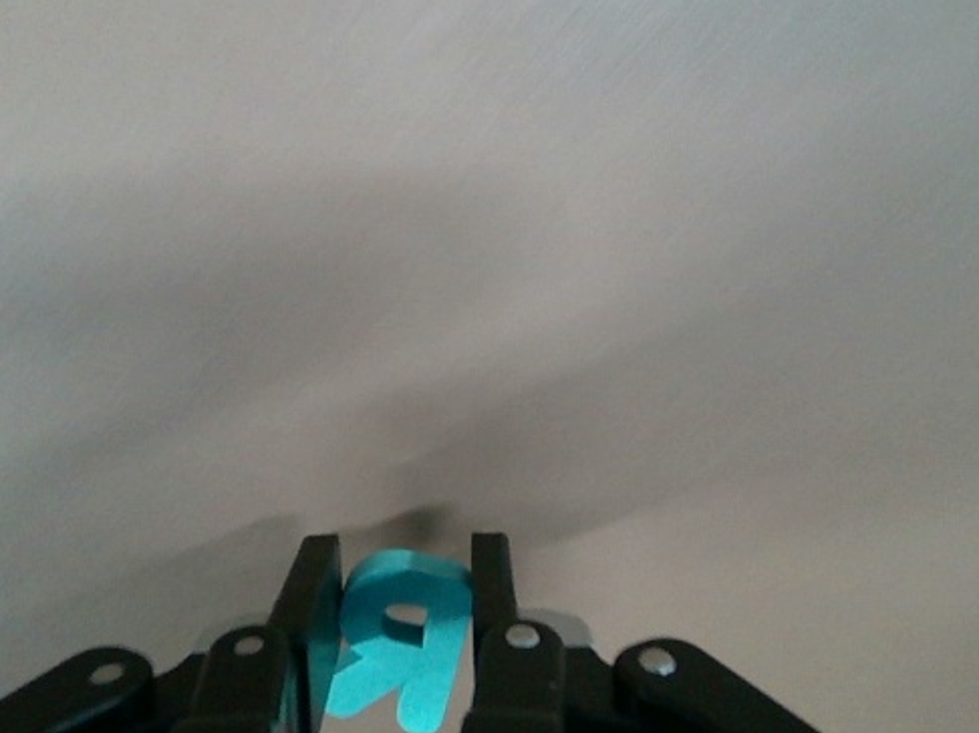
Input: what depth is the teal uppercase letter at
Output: approximately 14.3 centimetres
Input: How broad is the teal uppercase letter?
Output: approximately 2.3 centimetres
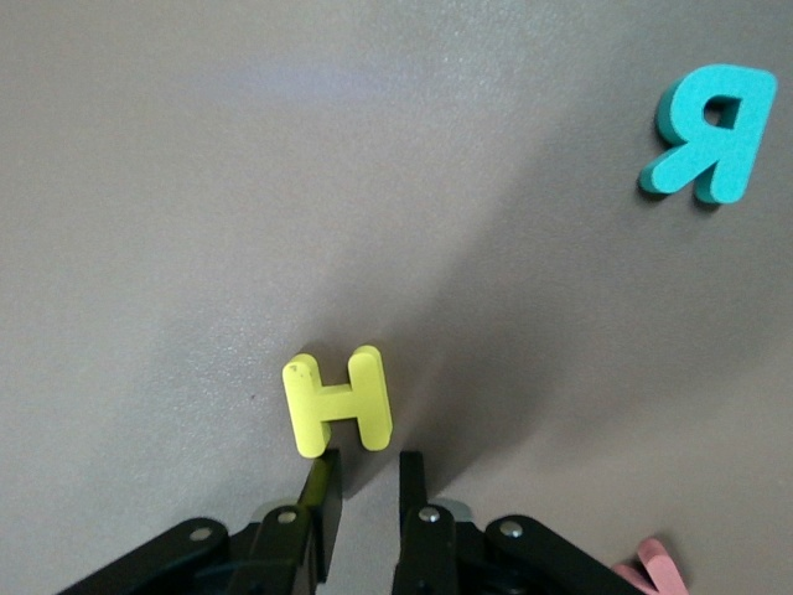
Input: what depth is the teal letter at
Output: approximately 12.7 centimetres
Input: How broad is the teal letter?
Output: approximately 2.7 centimetres
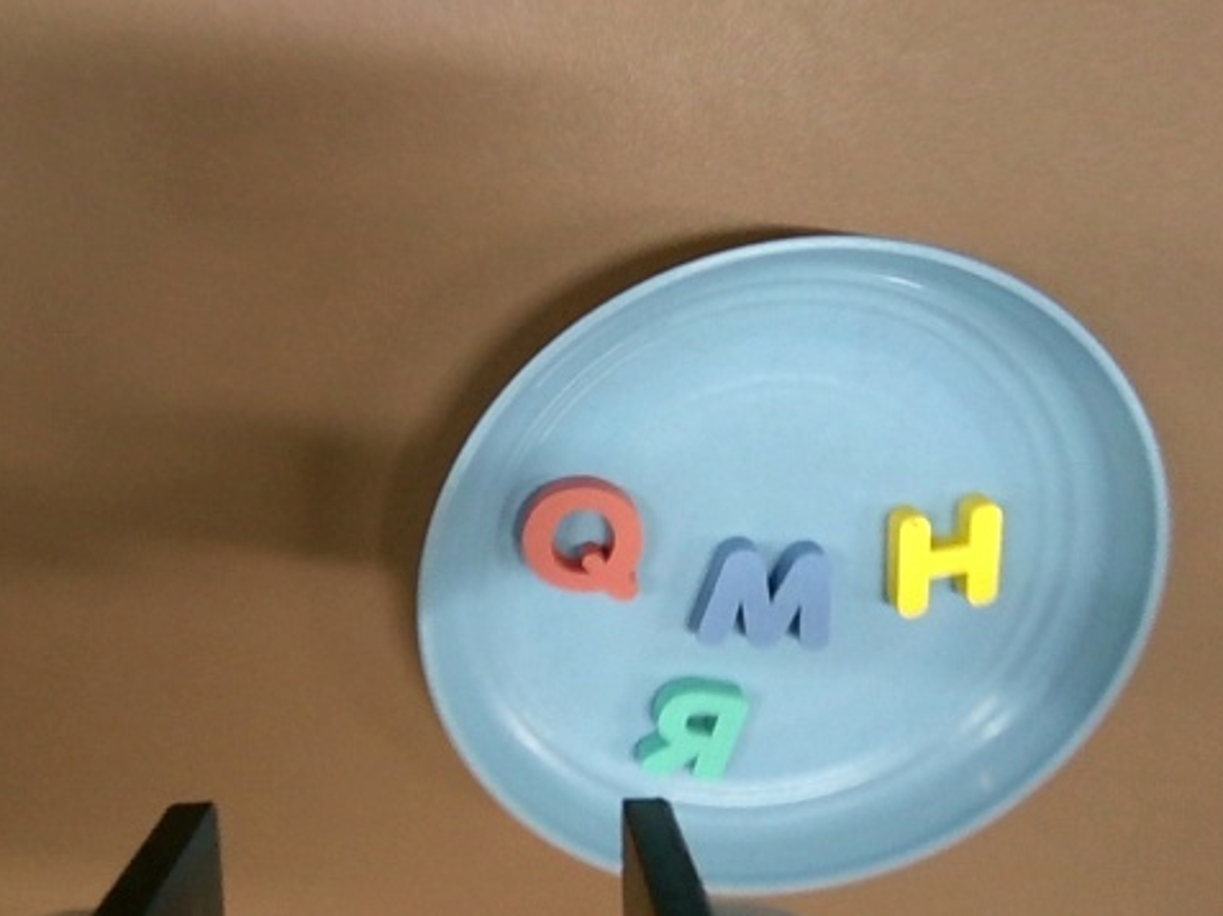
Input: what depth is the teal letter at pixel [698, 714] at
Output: approximately 29.8 centimetres
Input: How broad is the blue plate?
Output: approximately 19.3 centimetres
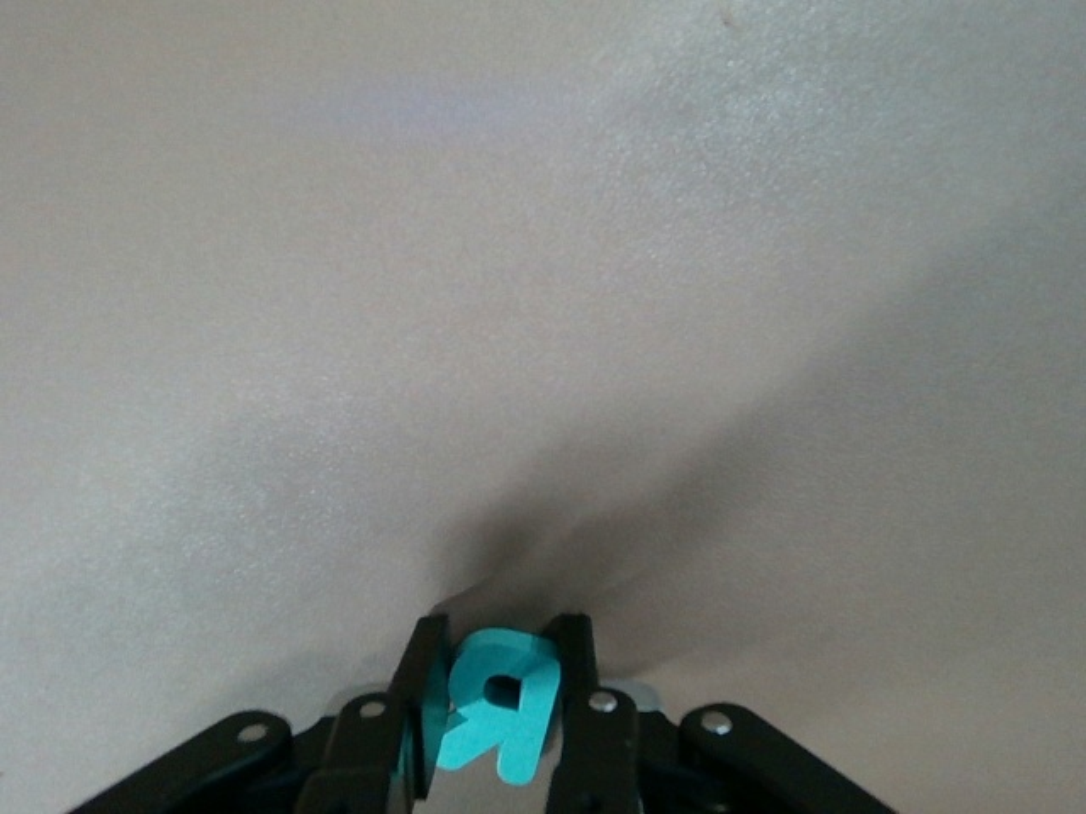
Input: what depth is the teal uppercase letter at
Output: approximately 14.1 centimetres
